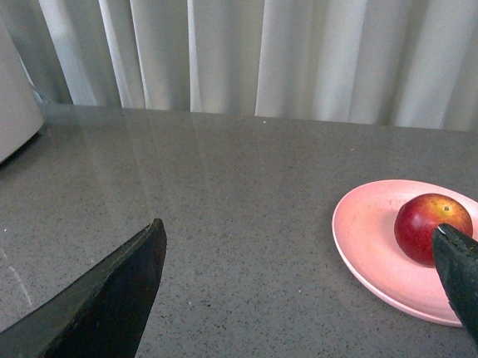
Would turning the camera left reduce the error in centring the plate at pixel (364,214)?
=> no
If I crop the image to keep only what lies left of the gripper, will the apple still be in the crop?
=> no
